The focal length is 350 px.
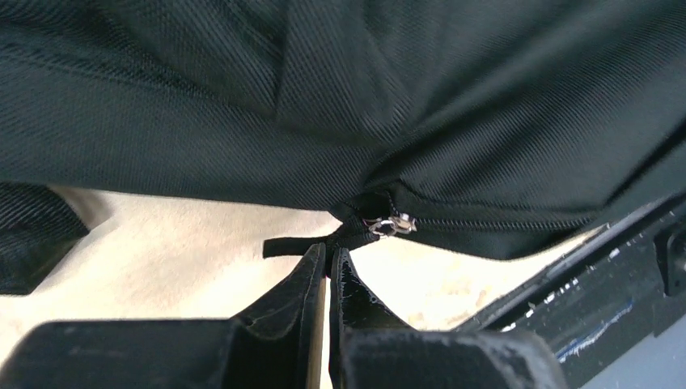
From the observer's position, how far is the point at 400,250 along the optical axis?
21.2cm

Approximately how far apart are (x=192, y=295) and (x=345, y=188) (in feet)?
0.33

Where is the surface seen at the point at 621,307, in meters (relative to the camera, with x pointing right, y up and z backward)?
(0.239, -0.097, -0.300)

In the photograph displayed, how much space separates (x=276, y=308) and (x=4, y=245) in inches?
4.83

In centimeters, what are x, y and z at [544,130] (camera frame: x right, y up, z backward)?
(7.2, 2.4, -12.6)

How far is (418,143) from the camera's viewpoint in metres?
0.13

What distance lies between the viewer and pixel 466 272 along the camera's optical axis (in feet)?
0.77

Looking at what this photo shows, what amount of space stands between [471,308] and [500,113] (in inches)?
6.43

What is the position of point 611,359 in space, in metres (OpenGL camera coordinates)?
(0.240, -0.148, -0.314)

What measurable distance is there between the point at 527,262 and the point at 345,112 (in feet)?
0.68

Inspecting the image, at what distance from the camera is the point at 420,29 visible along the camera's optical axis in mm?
114

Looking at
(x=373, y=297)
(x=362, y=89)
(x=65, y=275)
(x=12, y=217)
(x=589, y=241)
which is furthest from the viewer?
(x=589, y=241)

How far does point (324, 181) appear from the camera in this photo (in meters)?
0.14

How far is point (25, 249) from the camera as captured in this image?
134 mm

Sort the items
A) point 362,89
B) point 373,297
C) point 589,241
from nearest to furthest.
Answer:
point 373,297 → point 362,89 → point 589,241

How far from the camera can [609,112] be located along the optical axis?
126 mm

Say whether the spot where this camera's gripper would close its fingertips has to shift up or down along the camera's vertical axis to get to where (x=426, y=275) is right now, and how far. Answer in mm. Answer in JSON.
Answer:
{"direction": "down", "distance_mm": 27}

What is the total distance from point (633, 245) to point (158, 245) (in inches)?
13.83

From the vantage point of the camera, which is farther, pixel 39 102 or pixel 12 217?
pixel 12 217

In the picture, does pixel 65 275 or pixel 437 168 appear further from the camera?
pixel 65 275

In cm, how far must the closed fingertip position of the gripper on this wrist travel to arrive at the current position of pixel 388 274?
7.7

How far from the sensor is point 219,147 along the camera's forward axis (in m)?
0.13

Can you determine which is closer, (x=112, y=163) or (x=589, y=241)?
(x=112, y=163)

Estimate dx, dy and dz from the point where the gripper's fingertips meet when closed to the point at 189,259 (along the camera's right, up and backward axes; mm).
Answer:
(-70, -7, -23)

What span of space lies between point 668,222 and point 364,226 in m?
0.30

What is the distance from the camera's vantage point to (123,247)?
16.0 centimetres

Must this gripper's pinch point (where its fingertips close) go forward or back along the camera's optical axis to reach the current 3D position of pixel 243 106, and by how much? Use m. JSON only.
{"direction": "back", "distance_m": 0.032}
